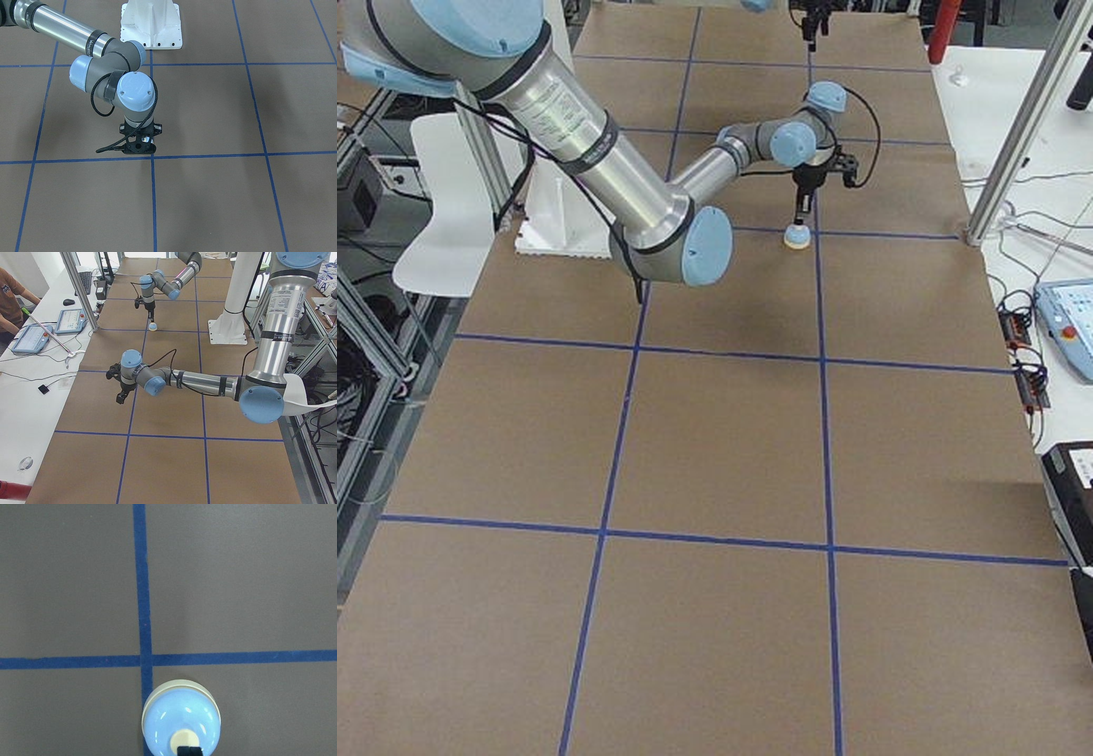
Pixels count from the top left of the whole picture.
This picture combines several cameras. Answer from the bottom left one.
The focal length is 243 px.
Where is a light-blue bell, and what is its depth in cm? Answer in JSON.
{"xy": [182, 718], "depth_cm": 17.7}
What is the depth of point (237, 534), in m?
0.200
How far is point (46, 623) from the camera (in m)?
0.203
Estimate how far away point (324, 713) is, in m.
0.214
